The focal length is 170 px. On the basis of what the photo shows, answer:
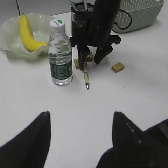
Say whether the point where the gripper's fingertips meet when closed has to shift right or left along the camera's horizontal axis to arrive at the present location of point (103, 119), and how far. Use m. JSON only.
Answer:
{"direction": "right", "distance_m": 0.045}

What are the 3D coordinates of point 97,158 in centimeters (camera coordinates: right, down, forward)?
(2.6, 14.3, 34.0)

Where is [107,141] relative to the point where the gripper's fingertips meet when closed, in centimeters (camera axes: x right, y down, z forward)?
(5.0, 8.6, 24.3)

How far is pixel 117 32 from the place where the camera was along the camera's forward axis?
63.2 centimetres

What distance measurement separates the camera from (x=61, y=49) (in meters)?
0.365

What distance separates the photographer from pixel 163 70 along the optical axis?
0.511 metres

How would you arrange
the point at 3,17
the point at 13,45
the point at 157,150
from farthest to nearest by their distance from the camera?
the point at 3,17, the point at 13,45, the point at 157,150

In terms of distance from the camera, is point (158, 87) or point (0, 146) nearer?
point (0, 146)

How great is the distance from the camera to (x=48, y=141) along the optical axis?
113 millimetres

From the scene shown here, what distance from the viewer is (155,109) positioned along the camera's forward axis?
0.421m

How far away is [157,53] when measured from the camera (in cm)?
56.2

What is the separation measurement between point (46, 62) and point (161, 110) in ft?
1.097

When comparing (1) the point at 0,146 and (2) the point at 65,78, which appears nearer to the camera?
(1) the point at 0,146

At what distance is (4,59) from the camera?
515mm

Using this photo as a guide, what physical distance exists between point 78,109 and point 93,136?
72mm

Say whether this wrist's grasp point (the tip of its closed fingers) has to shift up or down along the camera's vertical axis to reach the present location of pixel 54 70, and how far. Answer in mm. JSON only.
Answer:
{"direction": "up", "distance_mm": 64}

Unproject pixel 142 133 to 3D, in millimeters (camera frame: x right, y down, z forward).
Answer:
(30, 25, 91)

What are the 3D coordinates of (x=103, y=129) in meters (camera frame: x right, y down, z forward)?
(0.043, 0.097, 0.380)

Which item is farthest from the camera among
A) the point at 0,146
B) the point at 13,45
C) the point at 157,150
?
the point at 13,45

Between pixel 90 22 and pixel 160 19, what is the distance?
1.476ft

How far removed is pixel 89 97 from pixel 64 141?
0.419ft

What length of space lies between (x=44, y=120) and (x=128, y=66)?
0.447 metres

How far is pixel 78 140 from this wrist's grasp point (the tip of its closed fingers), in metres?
0.255

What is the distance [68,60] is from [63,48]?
4.0 centimetres

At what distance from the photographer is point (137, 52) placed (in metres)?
0.562

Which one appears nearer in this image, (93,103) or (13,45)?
(93,103)

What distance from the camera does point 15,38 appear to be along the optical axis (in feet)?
1.883
